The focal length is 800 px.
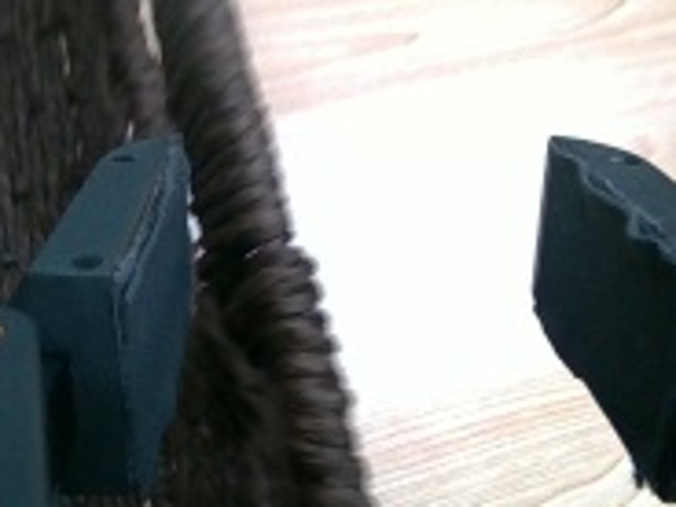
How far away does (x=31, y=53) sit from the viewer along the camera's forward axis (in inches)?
9.19

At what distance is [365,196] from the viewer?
258 mm

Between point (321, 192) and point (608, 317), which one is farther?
point (321, 192)

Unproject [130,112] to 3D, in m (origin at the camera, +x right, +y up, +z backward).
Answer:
(-0.053, 0.036, -0.197)

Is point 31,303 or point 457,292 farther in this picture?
point 457,292

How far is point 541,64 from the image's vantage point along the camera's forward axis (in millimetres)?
299

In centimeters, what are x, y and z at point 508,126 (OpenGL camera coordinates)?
(6.0, 4.5, -28.4)

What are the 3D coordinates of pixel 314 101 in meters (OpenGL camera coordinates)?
(-0.008, 0.051, -0.262)

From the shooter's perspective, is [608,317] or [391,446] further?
[391,446]

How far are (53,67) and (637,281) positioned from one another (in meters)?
0.20

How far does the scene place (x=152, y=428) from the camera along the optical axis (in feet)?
0.28

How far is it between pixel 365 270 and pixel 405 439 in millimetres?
51

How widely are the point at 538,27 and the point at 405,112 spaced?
0.07 meters

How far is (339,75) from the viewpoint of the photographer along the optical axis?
26.9cm

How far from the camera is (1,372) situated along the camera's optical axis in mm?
67

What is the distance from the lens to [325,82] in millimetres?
266

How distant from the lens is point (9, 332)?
72 millimetres

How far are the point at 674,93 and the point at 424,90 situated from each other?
107 millimetres

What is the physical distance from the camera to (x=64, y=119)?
0.23m

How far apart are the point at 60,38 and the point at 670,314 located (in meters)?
0.21

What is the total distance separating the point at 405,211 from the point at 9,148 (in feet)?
0.41
